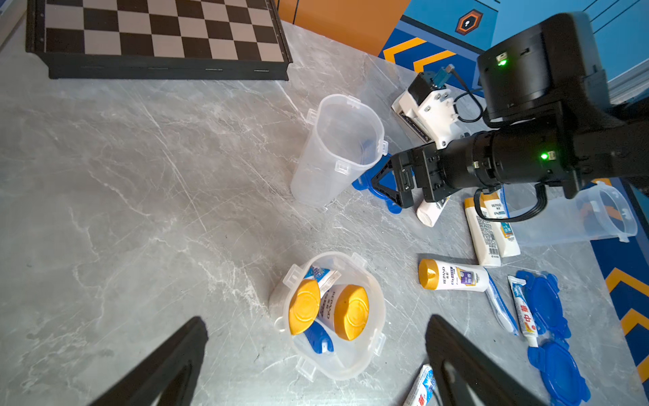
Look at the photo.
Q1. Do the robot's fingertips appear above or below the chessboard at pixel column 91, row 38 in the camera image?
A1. below

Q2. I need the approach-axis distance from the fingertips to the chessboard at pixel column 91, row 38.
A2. 0.272 metres

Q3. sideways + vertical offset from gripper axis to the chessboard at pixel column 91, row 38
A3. 0.279 metres left; 0.128 metres up

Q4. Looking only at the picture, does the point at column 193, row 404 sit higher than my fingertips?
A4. no

